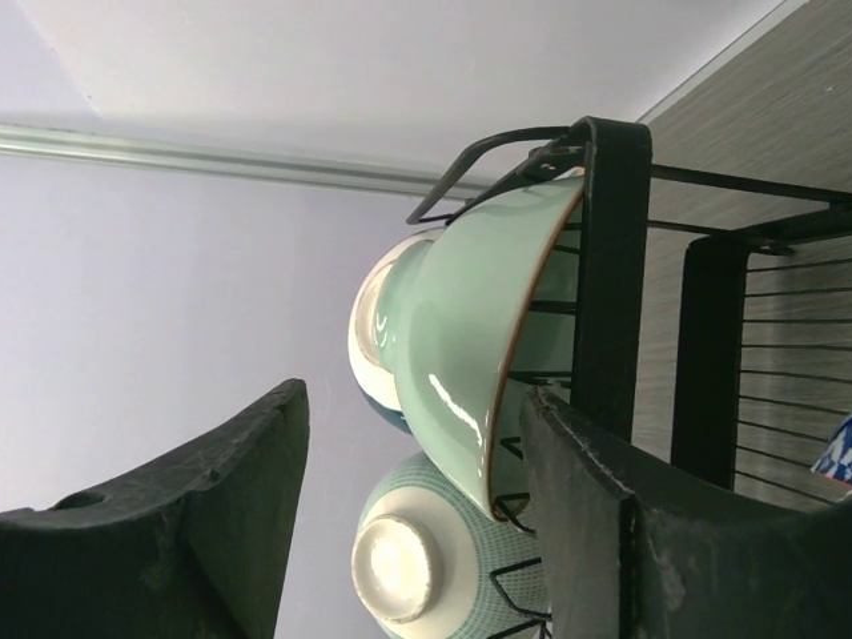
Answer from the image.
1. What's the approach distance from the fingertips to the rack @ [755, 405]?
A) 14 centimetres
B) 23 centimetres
A
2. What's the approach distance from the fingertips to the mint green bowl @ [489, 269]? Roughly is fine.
3 centimetres.
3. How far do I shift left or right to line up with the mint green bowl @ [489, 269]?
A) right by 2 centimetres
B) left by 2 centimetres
A
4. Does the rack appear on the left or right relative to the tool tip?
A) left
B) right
B
